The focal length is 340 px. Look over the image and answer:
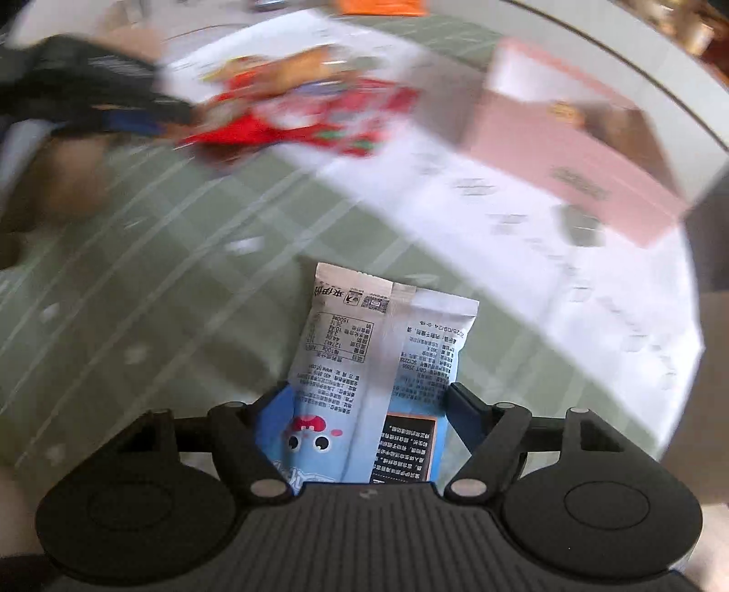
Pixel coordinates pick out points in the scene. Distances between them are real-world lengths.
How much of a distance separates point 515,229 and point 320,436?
0.19 m

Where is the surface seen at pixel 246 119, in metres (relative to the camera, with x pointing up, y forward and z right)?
(0.153, 0.234, -0.100)

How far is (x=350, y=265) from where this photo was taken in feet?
0.68

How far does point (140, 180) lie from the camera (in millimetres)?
234

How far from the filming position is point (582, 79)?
276mm

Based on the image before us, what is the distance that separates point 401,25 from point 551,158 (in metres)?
0.39

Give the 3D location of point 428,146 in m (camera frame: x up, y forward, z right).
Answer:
(0.135, 0.261, 0.050)

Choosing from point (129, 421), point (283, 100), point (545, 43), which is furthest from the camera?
point (545, 43)

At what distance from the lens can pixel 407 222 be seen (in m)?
0.22

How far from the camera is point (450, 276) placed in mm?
209

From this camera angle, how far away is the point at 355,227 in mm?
220

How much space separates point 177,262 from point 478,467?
21.5 cm

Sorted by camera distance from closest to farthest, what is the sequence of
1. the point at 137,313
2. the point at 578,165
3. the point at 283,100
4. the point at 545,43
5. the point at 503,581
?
the point at 503,581 → the point at 137,313 → the point at 578,165 → the point at 283,100 → the point at 545,43

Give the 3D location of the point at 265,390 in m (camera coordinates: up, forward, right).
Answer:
(-0.045, 0.172, -0.055)

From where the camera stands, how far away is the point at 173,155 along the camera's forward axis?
24.6 cm

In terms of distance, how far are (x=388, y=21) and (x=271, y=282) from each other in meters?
0.51

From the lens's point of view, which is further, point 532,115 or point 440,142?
point 440,142

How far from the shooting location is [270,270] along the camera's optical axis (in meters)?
0.20

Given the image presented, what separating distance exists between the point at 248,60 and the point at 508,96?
0.29 m

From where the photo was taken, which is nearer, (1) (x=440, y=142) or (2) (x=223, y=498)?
(2) (x=223, y=498)

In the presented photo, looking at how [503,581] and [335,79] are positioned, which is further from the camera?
[335,79]

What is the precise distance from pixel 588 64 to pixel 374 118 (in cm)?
101.2

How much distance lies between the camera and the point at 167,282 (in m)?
0.20
